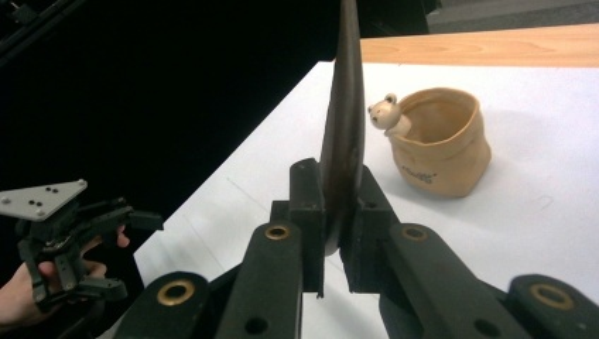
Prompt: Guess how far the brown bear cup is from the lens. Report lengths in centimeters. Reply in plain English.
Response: Close to 24.0 centimeters.

